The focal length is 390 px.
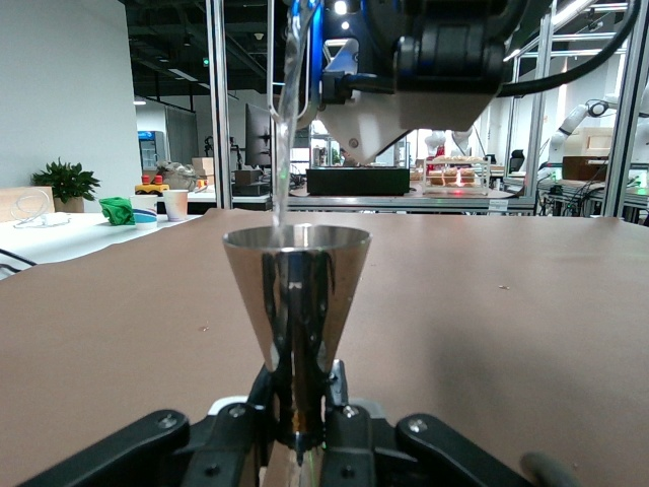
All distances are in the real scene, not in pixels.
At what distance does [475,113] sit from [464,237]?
0.677m

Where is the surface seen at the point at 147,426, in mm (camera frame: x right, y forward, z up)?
(-51, 109, -50)

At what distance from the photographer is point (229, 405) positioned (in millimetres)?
122

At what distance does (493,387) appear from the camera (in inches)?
11.23

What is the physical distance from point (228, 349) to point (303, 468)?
0.234 m

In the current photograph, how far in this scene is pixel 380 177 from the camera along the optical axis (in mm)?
1843

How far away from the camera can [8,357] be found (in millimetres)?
328

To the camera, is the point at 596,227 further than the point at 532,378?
Yes

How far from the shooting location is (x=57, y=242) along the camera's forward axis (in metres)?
0.844

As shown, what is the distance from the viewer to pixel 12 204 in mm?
1155

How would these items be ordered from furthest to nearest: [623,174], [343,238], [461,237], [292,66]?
[623,174] > [461,237] > [292,66] > [343,238]

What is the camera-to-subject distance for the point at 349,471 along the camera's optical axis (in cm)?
8.6

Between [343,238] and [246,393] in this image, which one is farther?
[246,393]

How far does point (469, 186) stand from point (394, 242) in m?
1.414

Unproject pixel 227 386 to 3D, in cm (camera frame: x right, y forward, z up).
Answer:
(-7.3, 28.6, -10.1)

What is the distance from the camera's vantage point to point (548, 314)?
0.421m

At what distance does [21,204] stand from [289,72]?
1356 millimetres

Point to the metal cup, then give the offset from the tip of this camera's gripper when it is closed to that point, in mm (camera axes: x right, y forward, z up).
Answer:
[297,294], offset (2, -57, 49)
